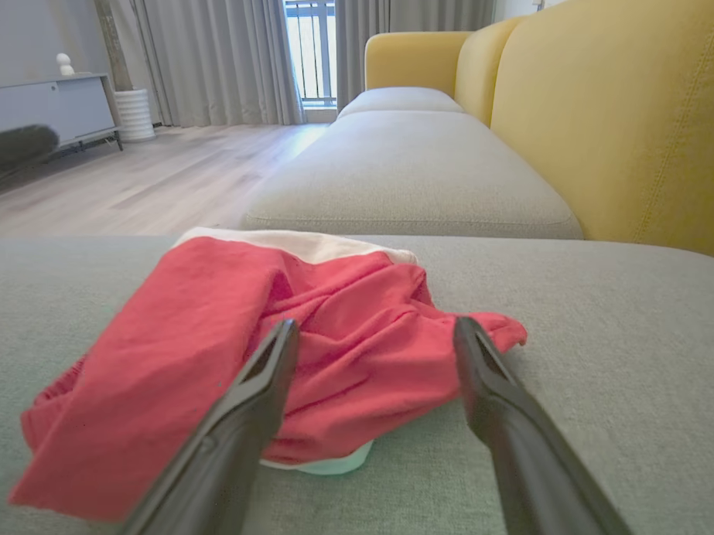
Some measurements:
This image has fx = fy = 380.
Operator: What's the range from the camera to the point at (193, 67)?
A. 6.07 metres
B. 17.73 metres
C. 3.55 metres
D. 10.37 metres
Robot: C.
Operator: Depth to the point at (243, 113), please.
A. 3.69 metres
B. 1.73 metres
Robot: A.
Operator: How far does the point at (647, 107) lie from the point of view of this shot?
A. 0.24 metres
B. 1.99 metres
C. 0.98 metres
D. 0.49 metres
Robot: D.
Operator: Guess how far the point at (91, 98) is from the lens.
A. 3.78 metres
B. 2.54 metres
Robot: B.
